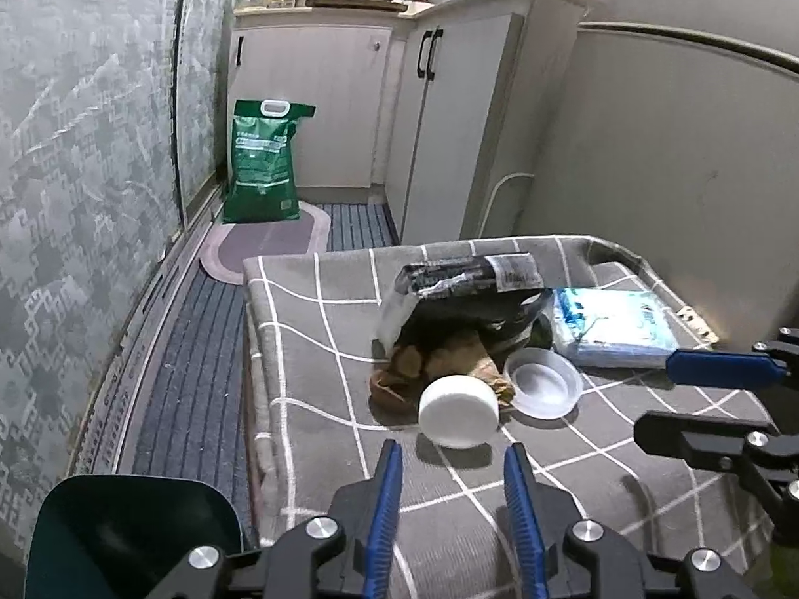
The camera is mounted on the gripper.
Q: Adding atmospheric haze in post, where far objects fade toward gray, which of the black wrapper seen at (x=461, y=277) or the green sack seen at (x=262, y=163) would keep more of its original color?
A) the black wrapper
B) the green sack
A: A
Q: Would taping a card over the left half of the image leave the green sack seen at (x=262, y=163) mostly uncovered?
A) yes
B) no
A: B
Q: Wiping the photo from its right edge toward its left edge, which gets reached sooner, the green sack seen at (x=262, y=163) or the wrapped tissue pack seen at (x=613, y=326)?
A) the wrapped tissue pack
B) the green sack
A: A
Q: If someone denied that the green sack seen at (x=262, y=163) is farther from the camera than the wrapped tissue pack seen at (x=613, y=326), would they be wrong or right?
A) right
B) wrong
A: B
Q: If the hand sits mid-frame, which side of it, left or right, has less room to spare because of the fridge seen at (x=717, y=145)?
A) right
B) left
A: A
